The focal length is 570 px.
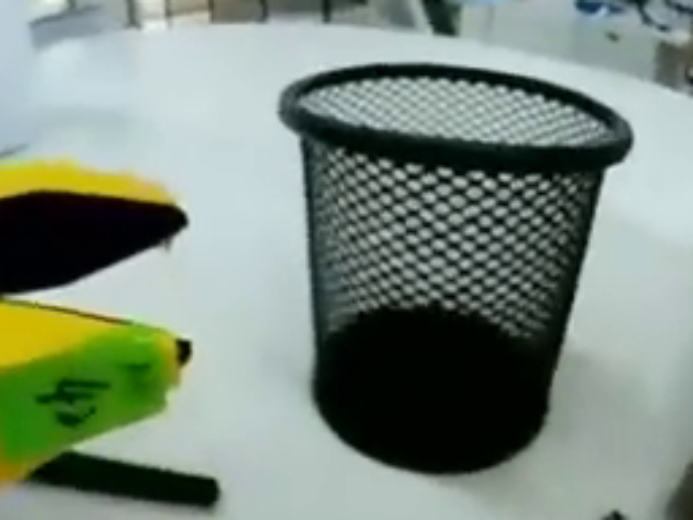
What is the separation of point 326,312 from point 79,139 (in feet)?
1.381

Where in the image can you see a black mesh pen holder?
(453, 264)

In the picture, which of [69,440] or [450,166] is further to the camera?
[450,166]

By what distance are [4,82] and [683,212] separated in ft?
1.775

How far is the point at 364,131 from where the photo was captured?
11.3 cm

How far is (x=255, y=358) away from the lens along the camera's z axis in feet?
0.668

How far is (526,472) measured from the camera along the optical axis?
0.157 meters

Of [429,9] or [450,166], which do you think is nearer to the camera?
[450,166]

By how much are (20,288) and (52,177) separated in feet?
0.088

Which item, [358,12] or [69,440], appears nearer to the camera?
[69,440]

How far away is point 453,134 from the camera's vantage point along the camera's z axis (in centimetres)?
18.1

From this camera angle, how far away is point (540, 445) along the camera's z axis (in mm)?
166

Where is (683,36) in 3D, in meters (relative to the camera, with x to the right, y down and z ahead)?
(1.521, -1.119, 2.189)

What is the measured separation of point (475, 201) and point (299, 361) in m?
0.108

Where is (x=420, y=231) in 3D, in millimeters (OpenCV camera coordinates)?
(16, -6, 122)

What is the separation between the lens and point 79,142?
47.5cm

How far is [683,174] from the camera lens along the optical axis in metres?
0.408

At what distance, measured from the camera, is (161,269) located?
10.36 inches
